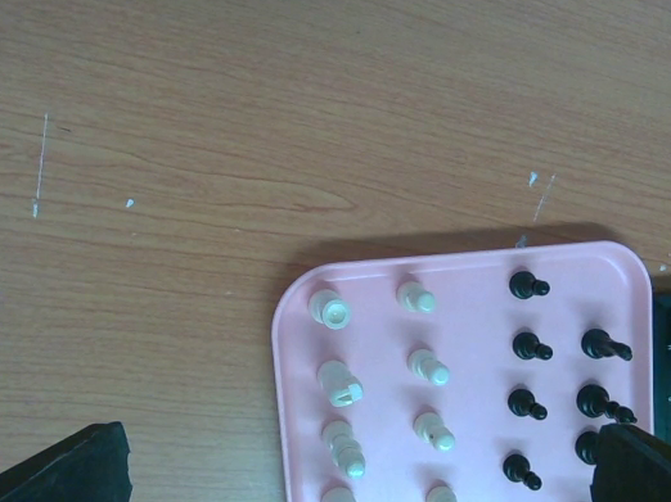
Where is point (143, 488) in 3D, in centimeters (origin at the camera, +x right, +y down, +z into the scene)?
(-9.5, 11.7, 24.6)

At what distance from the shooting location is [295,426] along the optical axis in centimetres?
25.6

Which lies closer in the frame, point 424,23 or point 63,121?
point 63,121

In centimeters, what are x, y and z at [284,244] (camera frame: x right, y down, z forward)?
(-2.5, -0.3, 25.5)

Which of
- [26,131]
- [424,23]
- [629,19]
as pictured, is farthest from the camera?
[629,19]

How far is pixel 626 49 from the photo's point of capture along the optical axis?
290 mm

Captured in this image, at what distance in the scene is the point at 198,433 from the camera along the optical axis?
0.250 meters

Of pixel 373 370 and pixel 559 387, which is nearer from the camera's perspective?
pixel 373 370

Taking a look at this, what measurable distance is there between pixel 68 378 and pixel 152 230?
8.0cm

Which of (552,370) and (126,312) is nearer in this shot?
(126,312)

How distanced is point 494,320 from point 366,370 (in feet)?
0.253

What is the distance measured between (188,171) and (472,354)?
177 mm

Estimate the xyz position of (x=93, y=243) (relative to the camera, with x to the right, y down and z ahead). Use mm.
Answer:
(-113, -3, 238)

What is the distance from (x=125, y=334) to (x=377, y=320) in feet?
0.407

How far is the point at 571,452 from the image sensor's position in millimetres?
289

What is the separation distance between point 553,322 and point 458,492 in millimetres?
111

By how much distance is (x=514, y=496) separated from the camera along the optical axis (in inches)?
11.13

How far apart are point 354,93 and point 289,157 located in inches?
1.85

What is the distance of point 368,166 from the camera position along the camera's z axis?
262mm

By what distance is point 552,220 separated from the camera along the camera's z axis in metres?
0.284

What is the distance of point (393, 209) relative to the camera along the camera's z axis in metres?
0.266

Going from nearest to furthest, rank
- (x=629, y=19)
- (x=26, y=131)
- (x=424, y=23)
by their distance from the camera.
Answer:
(x=26, y=131) < (x=424, y=23) < (x=629, y=19)

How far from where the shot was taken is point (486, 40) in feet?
0.895
